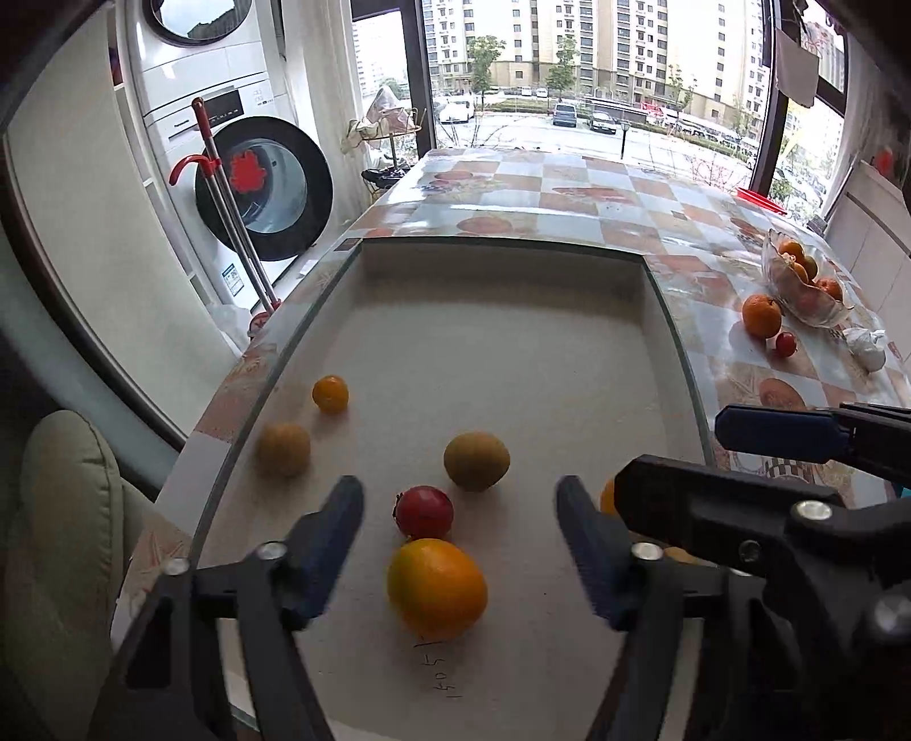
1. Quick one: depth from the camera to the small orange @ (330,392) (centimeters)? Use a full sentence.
Measured from the camera, the small orange @ (330,392) is 17.5 centimeters away.
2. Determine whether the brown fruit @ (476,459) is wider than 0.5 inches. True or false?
true
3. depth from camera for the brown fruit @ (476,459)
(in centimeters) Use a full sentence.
In this image, the depth of the brown fruit @ (476,459) is roughly 13.1 centimeters.
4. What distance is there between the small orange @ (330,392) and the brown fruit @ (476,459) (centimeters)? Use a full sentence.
The Euclidean distance from the small orange @ (330,392) to the brown fruit @ (476,459) measures 8.9 centimeters.
